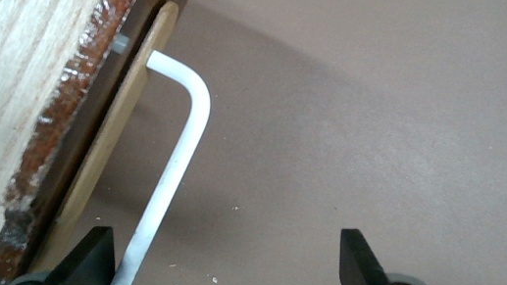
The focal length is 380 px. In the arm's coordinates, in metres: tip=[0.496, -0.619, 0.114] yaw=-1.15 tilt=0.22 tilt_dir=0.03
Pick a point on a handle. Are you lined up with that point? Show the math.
Handle: pixel (176, 161)
Spot straight below the gripper: (225, 206)
Offset right in the picture ≈ -0.019 m
Offset up in the picture ≈ 0.039 m
Picture right, in the arm's axes = (cos(yaw), sin(yaw)) = (cos(-1.15), sin(-1.15)) = (0.408, -0.913)
Picture up, in the arm's axes = (-sin(yaw), cos(yaw)) = (0.913, 0.408)
Move = offset right × picture right + offset up × picture up = -0.019 × (0.408, -0.913) + 0.039 × (0.913, 0.408) = (0.028, 0.033) m
Goal = tip + move = (0.496, -0.619) + (0.028, 0.033) = (0.524, -0.586) m
Distance to move = √(0.028² + 0.033²) = 0.043 m
Lined up (within 0.02 m)? 0.043 ≥ 0.02, so no
